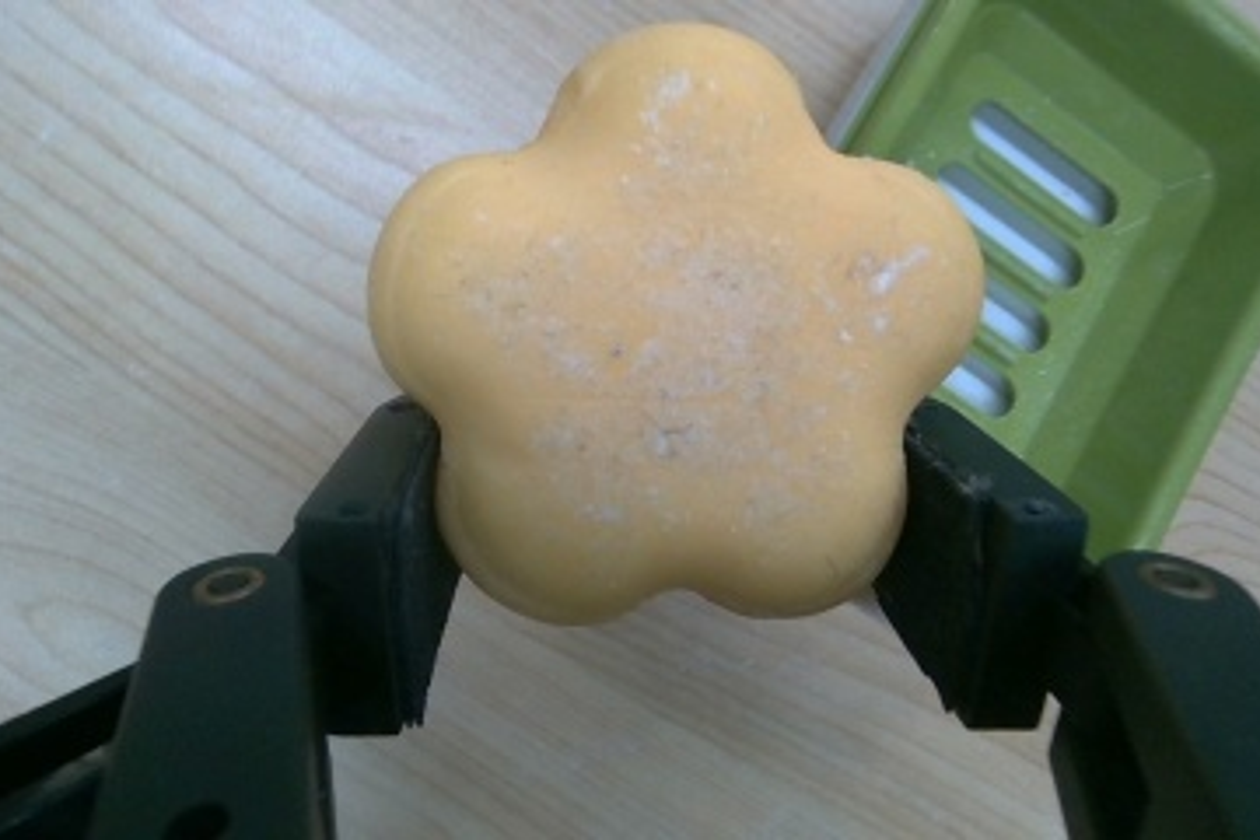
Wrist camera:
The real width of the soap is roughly 0.06 meters.
